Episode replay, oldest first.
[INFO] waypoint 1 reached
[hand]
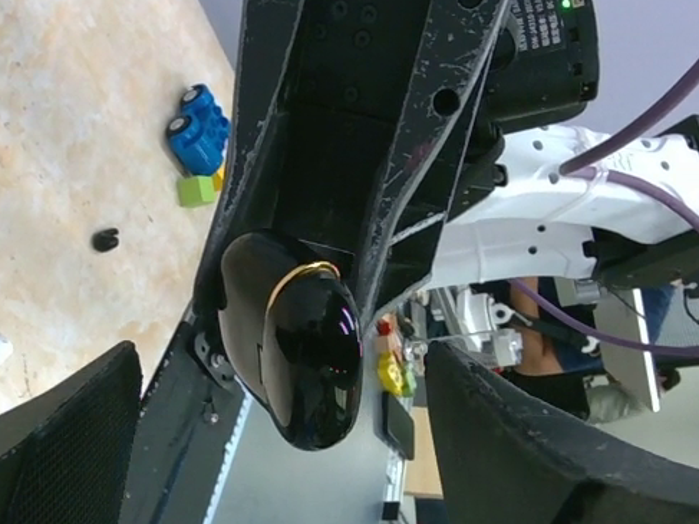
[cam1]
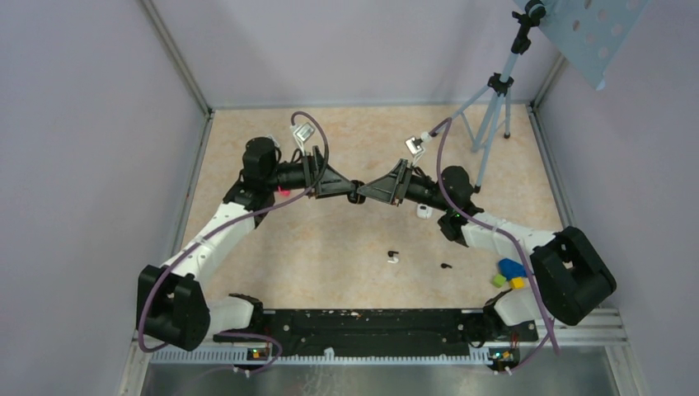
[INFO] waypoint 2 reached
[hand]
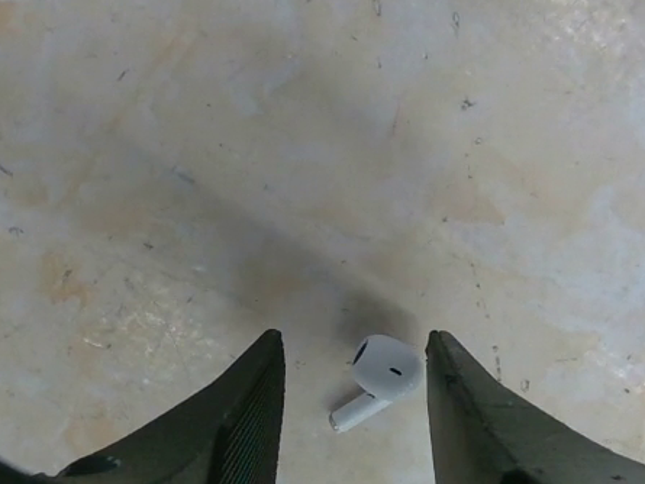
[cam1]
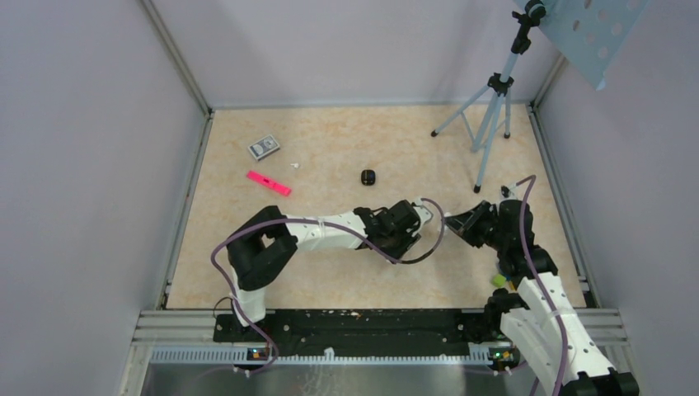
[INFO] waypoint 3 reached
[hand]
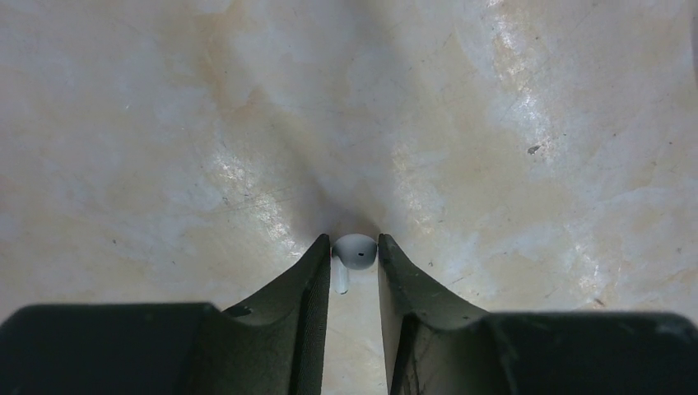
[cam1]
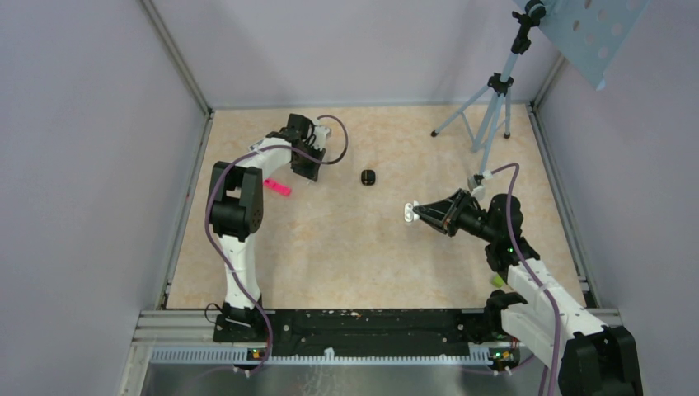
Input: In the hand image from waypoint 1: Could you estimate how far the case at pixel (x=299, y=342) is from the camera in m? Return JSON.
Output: {"estimate_m": 0.135}
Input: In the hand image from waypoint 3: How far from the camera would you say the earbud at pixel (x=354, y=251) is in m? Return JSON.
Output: {"estimate_m": 0.150}
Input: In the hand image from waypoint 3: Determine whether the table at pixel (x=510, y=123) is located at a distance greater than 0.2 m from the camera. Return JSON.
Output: {"estimate": false}
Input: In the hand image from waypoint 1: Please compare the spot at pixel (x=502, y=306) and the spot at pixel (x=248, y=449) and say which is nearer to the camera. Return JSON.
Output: {"estimate": "spot at pixel (x=248, y=449)"}
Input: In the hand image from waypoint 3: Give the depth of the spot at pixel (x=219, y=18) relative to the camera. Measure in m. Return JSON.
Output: {"estimate_m": 0.116}
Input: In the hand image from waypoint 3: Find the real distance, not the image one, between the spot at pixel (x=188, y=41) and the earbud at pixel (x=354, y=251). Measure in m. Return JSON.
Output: {"estimate_m": 0.099}
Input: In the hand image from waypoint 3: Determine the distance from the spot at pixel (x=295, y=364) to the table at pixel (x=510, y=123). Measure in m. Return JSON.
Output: {"estimate_m": 0.116}
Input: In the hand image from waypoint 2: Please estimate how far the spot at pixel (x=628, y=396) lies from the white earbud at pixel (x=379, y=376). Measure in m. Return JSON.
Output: {"estimate_m": 0.074}
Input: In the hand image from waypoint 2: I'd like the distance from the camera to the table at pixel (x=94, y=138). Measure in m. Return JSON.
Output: {"estimate_m": 0.144}
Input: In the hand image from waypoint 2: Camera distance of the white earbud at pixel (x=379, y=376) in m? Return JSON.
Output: {"estimate_m": 0.155}
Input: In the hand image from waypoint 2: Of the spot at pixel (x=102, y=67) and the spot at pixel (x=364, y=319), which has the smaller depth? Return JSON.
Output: {"estimate": "spot at pixel (x=102, y=67)"}
